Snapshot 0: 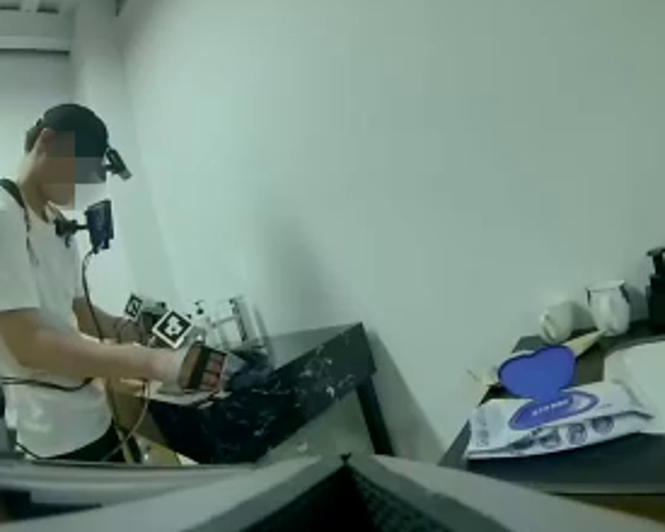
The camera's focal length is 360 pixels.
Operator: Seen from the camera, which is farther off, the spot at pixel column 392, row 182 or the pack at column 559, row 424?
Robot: The spot at pixel column 392, row 182.
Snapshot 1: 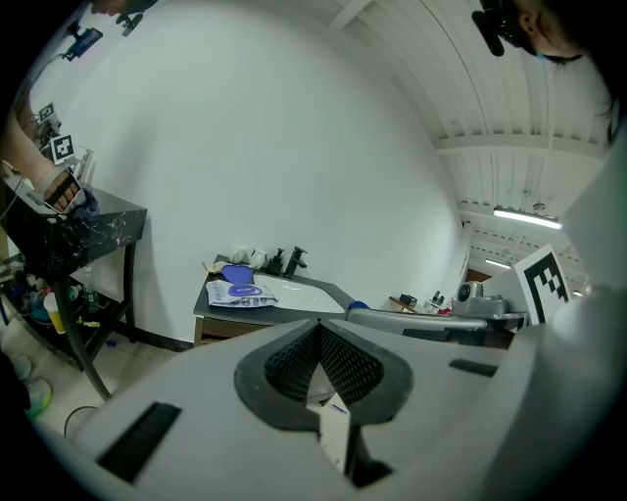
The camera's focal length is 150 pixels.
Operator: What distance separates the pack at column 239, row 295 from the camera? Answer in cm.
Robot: Approximately 39.4 centimeters.
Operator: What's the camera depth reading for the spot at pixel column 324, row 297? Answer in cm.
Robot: Approximately 78.4 centimeters.
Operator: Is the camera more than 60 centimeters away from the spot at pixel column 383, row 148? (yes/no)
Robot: Yes.
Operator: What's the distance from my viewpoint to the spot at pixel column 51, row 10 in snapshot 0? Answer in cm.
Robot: Approximately 153.2 centimeters.
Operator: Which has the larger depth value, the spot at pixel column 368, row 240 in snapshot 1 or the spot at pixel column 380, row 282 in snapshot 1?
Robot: The spot at pixel column 380, row 282 in snapshot 1.
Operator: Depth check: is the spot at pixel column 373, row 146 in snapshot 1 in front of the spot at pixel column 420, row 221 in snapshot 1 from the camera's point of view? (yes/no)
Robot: Yes.
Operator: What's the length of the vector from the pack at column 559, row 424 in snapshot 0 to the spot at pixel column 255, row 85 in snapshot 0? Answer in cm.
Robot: Approximately 115.5 centimeters.
